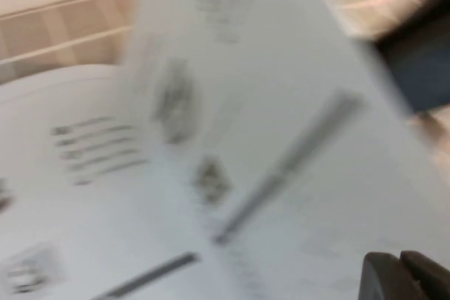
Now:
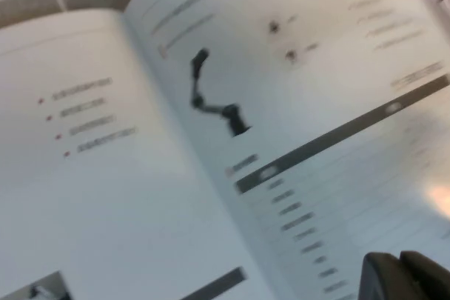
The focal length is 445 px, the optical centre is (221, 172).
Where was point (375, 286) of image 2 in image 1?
on the gripper
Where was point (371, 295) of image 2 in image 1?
on the gripper
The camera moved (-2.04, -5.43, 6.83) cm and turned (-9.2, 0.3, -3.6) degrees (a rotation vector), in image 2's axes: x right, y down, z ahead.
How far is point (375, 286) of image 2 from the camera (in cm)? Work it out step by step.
Same point in image 1: it moves with the camera, so can't triangulate
Estimated depth: about 10.1 cm
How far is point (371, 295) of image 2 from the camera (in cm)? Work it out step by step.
Same point in image 1: it moves with the camera, so can't triangulate
Estimated depth: about 10.4 cm
